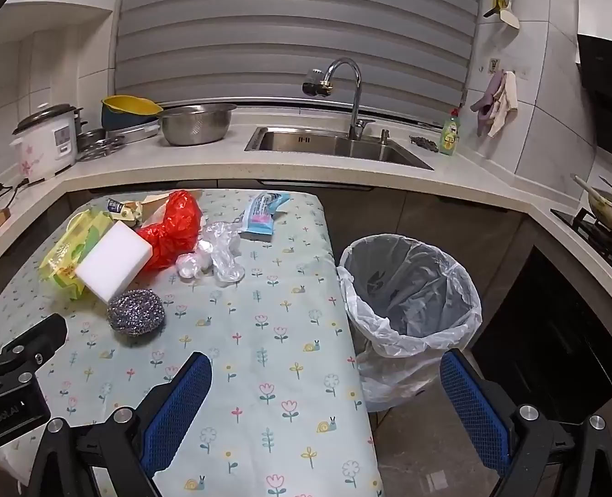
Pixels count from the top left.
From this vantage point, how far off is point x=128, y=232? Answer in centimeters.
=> 33.2 centimeters
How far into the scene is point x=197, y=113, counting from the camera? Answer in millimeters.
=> 736 millimeters
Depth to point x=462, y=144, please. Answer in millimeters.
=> 1156 millimeters
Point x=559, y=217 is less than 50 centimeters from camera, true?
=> nope
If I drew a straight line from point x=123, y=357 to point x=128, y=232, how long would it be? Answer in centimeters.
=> 16.4 centimeters
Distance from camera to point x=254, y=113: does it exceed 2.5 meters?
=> nope
